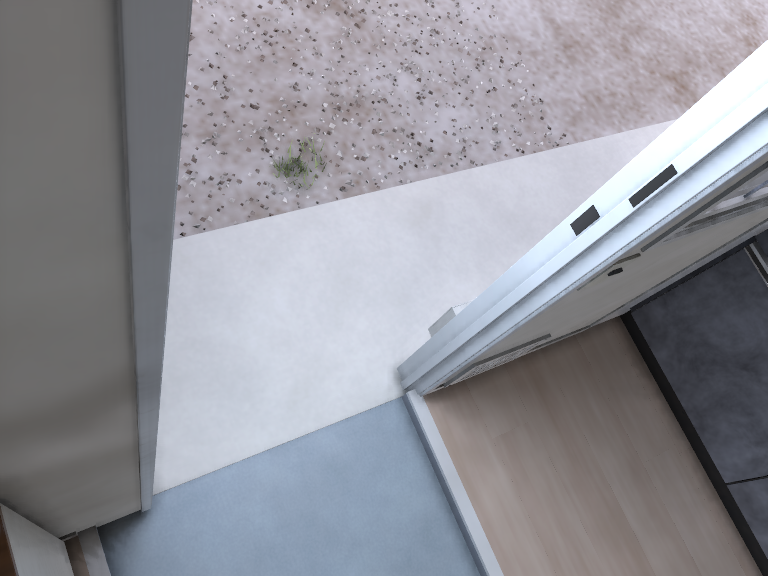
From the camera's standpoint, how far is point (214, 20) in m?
2.40

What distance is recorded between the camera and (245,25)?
2.44 m

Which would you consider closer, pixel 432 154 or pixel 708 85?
pixel 432 154

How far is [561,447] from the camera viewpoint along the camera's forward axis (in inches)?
79.36

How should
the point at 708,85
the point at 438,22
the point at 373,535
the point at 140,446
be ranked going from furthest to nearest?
the point at 708,85, the point at 438,22, the point at 373,535, the point at 140,446

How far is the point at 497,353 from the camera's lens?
179.7cm

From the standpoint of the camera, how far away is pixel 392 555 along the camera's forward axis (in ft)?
5.89

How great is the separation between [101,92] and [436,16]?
2733 mm

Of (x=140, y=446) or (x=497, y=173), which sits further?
(x=497, y=173)

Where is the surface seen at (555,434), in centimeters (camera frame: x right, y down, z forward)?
(51.8, 44.2, 202.7)

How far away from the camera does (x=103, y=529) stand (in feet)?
5.28

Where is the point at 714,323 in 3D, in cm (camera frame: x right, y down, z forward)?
(93.5, 10.0, 189.9)

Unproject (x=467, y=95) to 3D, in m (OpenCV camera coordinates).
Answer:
(0.329, -0.759, 2.647)

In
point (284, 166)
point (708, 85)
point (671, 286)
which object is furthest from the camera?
point (708, 85)

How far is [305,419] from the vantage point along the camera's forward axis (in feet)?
6.14

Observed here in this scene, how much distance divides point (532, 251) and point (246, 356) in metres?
0.93

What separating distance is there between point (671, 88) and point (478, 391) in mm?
1920

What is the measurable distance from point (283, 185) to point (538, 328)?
1.01m

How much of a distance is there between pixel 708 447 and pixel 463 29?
1851 millimetres

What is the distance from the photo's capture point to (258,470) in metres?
1.77

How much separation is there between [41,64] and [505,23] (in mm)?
2922

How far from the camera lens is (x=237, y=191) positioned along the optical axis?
215.9cm

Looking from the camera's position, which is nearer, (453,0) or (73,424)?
(73,424)
